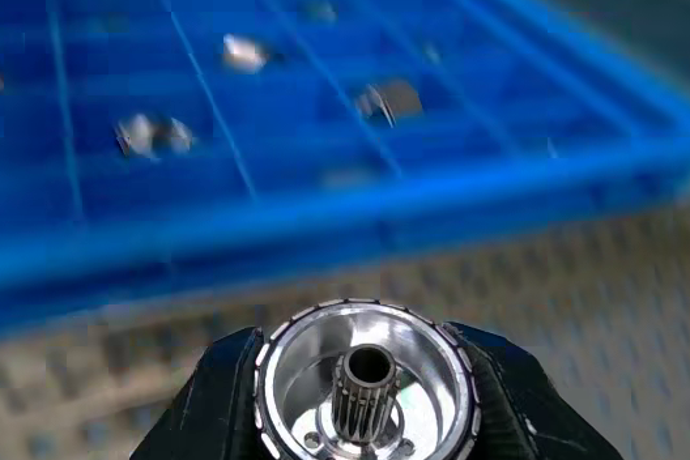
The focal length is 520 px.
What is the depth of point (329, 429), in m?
0.082
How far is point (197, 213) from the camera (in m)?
0.138
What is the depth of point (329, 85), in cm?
22.8
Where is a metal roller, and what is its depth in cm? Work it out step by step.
Position in the image: (365, 416)
Edges: (256, 420), (480, 420)
Apparent span = 480 − 256 = 224 px
Actual span ≈ 3.3 cm
Distance = focal length × actual span ÷ apparent span = 520 × 3.3 ÷ 224 = 7.7 cm
